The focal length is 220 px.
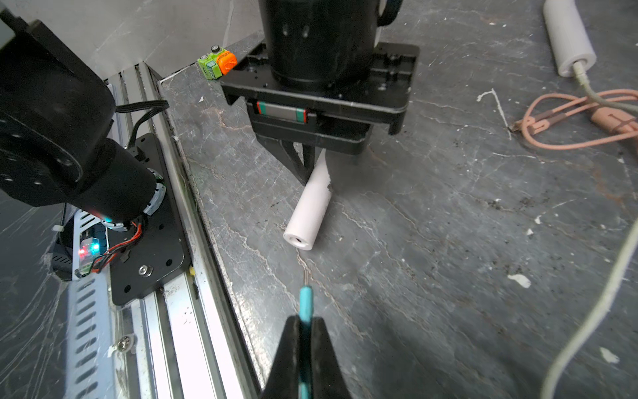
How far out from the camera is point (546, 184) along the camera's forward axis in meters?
0.188

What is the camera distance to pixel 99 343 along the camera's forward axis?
0.604 ft

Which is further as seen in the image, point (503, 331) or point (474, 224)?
point (474, 224)

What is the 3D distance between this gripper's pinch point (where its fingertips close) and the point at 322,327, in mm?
13

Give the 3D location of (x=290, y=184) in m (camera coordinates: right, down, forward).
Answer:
(-0.017, -0.015, 0.233)

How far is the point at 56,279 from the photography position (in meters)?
0.219

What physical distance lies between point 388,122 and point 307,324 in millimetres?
89

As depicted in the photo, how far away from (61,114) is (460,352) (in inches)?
11.86

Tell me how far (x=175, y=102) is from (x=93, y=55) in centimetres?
20.6

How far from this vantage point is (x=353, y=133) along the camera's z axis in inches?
4.60

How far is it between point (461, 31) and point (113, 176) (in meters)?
0.440

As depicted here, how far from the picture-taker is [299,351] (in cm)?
7.4

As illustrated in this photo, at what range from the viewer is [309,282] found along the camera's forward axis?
0.184 metres

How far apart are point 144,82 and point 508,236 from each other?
0.533 meters

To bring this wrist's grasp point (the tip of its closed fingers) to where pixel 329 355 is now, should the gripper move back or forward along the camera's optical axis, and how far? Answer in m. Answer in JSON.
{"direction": "back", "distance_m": 0.024}

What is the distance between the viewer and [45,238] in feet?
0.809

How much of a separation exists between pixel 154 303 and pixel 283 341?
18.0cm

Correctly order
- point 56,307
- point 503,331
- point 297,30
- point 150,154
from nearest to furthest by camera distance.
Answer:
point 297,30 < point 503,331 < point 56,307 < point 150,154

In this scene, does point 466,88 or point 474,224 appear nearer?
point 474,224

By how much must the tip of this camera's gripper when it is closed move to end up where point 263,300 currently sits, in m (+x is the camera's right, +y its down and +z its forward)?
(-0.037, 0.026, 0.088)

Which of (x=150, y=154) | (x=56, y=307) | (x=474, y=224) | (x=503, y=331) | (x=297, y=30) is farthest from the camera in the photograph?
(x=150, y=154)

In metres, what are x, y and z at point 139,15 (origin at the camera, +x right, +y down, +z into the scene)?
(-0.287, -0.296, 0.383)

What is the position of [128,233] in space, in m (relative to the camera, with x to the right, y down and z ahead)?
(-0.177, 0.031, 0.220)

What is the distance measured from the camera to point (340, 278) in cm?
18.1

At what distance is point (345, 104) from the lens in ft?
0.344

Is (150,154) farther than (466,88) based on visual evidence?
Yes

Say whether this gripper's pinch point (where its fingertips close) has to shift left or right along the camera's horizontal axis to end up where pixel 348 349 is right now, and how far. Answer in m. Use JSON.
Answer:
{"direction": "right", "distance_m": 0.029}
